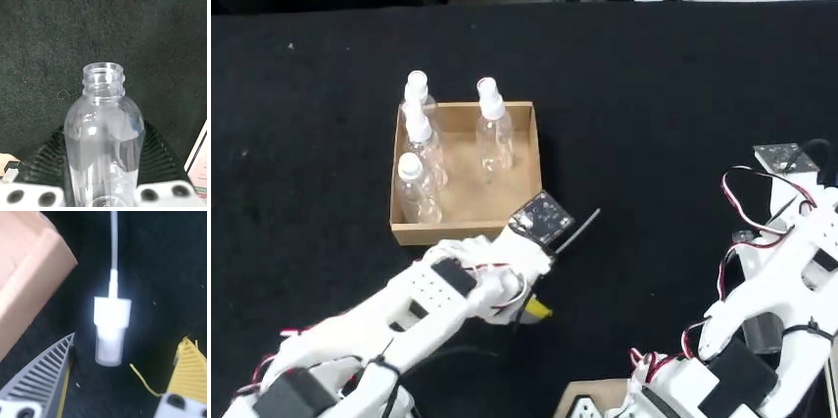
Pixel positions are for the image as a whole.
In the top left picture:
Checking: how far is the spot at <200, 145> from the spot at <32, 40>?
A: 13 in B: 2 in C: 7 in D: 4 in
C
Tell me the distance from the viewpoint to the spot at <200, 145>.
A: 2 in B: 7 in C: 4 in
B
Is the spot at <168, 119> less than 3.9 in out from the lens?
A: Yes B: No
B
For the spot at <46, 110> and the spot at <57, 137>, whose distance to the camera is larger?
A: the spot at <46, 110> B: the spot at <57, 137>
A
closer one? the spot at <20, 136> / the spot at <32, 40>
A: the spot at <20, 136> B: the spot at <32, 40>
B
